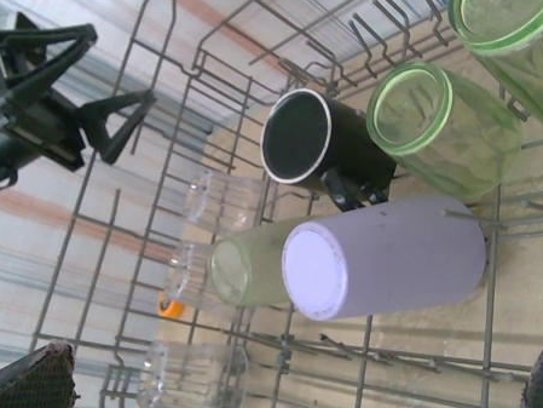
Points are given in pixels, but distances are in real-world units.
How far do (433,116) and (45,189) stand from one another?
700mm

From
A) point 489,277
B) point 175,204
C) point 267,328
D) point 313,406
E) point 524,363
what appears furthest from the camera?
point 175,204

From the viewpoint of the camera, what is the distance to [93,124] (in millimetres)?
441

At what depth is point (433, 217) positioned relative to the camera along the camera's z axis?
1.023 feet

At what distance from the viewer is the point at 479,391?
1.095 feet

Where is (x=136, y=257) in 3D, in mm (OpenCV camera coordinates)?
(-246, 97, 879)

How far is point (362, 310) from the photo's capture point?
0.931 ft

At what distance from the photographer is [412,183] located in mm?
451

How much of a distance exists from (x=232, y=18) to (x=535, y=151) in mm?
447

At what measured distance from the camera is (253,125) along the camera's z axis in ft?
2.606

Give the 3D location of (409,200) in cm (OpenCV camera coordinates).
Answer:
(9.6, -0.2, 32.8)

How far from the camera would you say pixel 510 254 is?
35.2 cm

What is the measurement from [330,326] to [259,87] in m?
0.461

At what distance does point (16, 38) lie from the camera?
371 millimetres

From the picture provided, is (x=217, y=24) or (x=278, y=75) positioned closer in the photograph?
(x=217, y=24)

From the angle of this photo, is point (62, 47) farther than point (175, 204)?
No

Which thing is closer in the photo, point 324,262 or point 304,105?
point 324,262

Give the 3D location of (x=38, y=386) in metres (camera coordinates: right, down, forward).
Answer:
(-0.042, 0.033, 0.086)

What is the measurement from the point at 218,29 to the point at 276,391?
49.2 cm

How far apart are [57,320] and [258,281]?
21.75 inches

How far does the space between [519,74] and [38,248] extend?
764mm

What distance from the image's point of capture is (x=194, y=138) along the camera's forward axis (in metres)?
0.965

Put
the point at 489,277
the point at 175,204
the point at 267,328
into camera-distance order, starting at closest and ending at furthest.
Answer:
the point at 489,277, the point at 267,328, the point at 175,204
